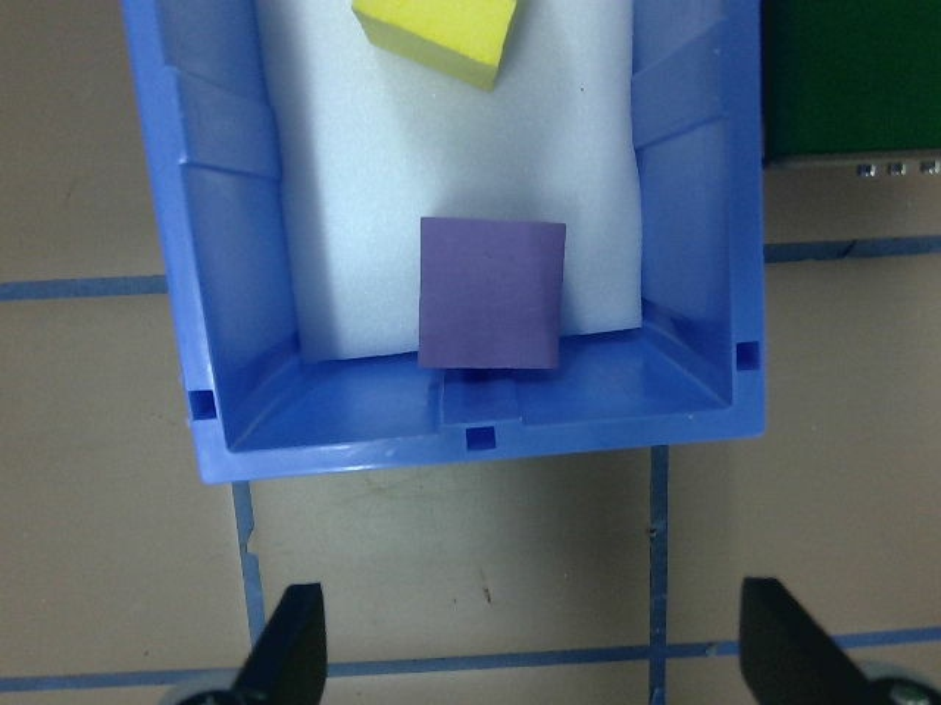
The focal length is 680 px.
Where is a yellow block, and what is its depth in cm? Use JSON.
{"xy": [437, 34], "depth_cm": 26.1}
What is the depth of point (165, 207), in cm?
22.8
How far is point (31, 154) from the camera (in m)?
0.356
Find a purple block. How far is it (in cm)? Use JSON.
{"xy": [491, 293], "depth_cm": 27.8}
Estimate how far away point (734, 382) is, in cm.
24.0
